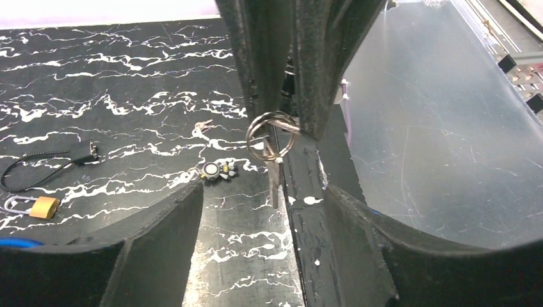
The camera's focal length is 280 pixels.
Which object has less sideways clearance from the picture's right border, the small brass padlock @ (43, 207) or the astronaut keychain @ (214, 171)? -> The astronaut keychain
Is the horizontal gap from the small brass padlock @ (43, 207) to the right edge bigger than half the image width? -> Yes
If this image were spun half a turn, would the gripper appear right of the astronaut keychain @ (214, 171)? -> No
